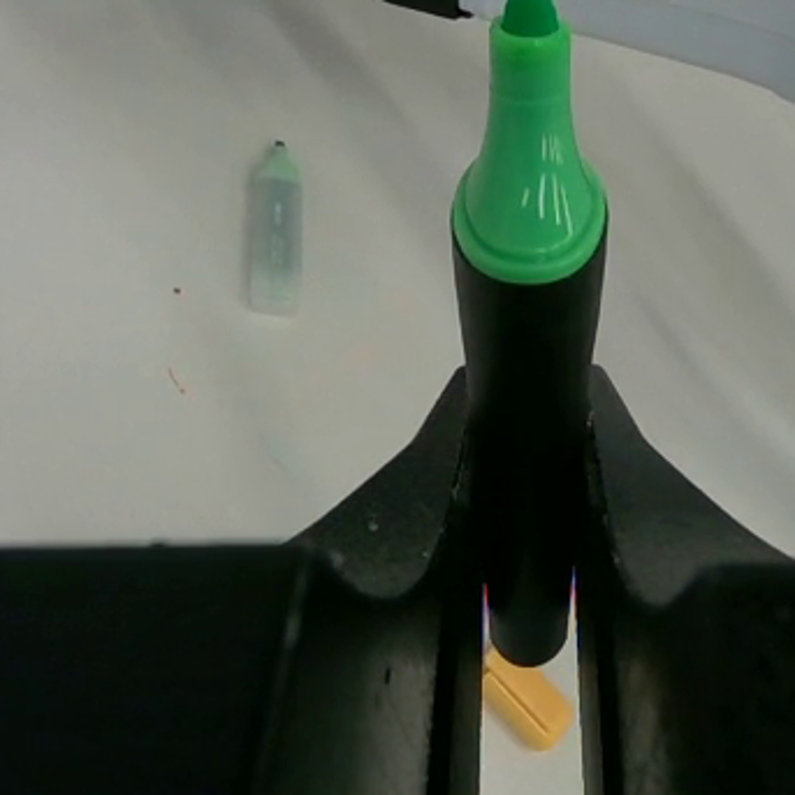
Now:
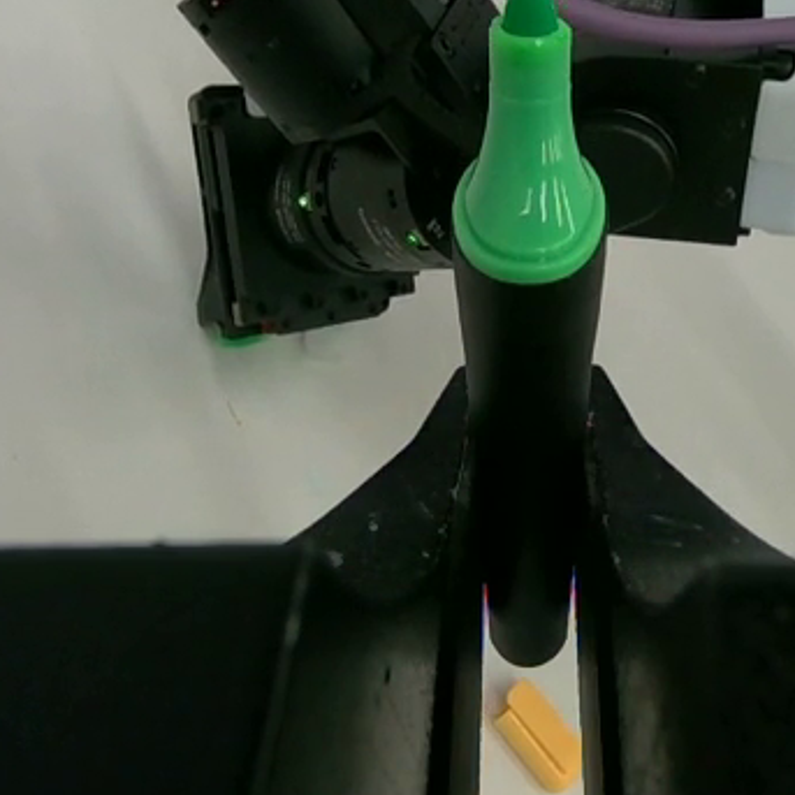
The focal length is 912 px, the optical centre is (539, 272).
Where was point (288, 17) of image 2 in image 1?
moved
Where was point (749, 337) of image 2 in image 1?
[730, 252]
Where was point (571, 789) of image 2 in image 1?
[558, 750]
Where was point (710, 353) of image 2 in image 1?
[689, 273]
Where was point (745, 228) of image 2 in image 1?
moved
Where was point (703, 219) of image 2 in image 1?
moved
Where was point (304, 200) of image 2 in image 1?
moved
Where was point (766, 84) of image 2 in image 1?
moved
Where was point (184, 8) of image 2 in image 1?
moved
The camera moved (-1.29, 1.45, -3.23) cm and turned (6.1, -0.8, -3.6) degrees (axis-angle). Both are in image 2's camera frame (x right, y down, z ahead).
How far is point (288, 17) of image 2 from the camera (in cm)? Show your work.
Match in image 1: it moved, so can't triangulate
Depth by eye ≈ 25.0 cm
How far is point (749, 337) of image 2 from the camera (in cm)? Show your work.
Match in image 1: (730, 252)
Lens distortion: small
Without the rotation = (730, 252) rotated by (-6.1, 0.8, 3.6) degrees = (742, 362)
Shift in y = 362 − 337 = 25 px
Pixels from centre = 362 − 272 = 90 px
Depth = (focal length × move down − pixels from centre × move ahead) ÷ shift = (912 × 1.45 − 90 × (-3.23)) ÷ 25 = (1322.4 − (-290.7)) ÷ 25 = 1613.1 ÷ 25 = 64.5 cm
